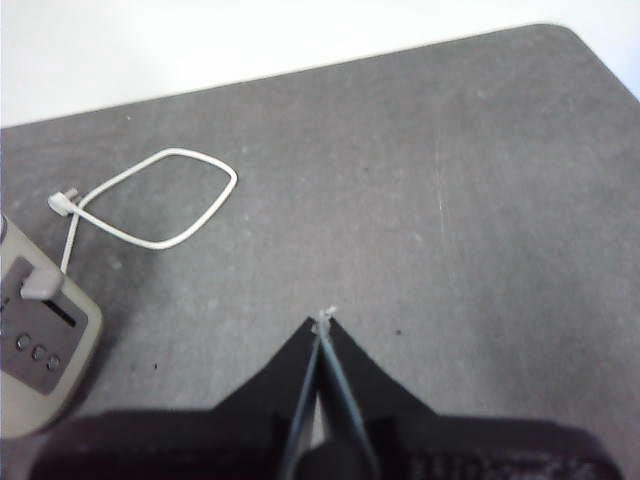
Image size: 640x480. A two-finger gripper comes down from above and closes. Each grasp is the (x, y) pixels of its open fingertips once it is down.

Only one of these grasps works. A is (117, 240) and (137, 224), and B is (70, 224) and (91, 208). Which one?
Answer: B

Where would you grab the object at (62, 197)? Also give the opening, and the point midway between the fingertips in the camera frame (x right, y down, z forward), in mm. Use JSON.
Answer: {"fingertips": [[89, 232], [107, 218]], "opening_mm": 28, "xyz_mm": [-301, -17, 595]}

